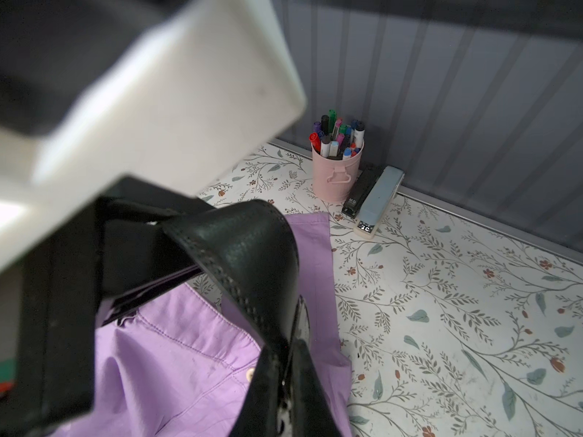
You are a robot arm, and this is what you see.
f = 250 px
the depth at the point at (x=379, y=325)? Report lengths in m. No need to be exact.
0.38

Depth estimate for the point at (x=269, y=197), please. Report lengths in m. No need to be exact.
0.53

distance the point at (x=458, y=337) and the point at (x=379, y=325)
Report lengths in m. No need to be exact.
0.11

